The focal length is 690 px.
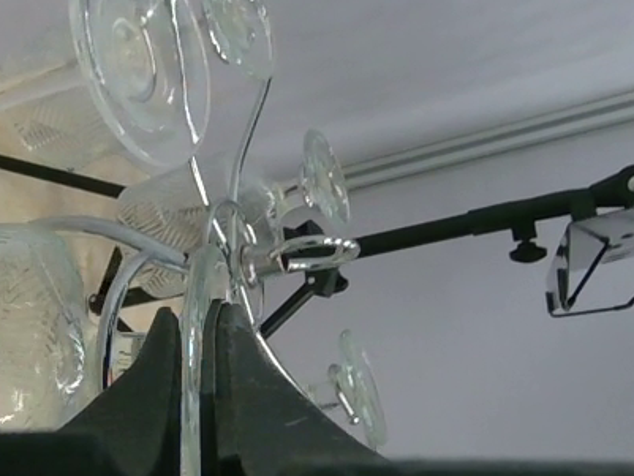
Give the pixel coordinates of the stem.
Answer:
[196,326]

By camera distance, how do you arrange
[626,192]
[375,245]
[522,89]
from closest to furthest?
[626,192], [375,245], [522,89]

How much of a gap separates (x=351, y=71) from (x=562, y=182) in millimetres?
308

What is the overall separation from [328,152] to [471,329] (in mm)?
552

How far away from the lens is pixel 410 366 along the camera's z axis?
2.869 ft

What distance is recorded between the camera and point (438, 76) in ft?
2.605

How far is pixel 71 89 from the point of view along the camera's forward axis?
0.632 feet

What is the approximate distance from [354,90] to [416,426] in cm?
40.3

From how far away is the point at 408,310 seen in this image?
896 mm

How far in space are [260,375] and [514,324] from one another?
78.7 cm

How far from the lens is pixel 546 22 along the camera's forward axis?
728 mm

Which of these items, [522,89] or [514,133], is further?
[514,133]

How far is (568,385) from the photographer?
0.812 meters

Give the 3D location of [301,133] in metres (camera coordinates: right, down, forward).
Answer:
(-0.023, -0.131, 0.864)

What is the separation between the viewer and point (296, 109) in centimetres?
80.9

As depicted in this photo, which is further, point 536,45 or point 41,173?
point 536,45

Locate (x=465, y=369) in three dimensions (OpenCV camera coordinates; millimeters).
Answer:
(171, 156, 852)

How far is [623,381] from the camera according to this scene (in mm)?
796
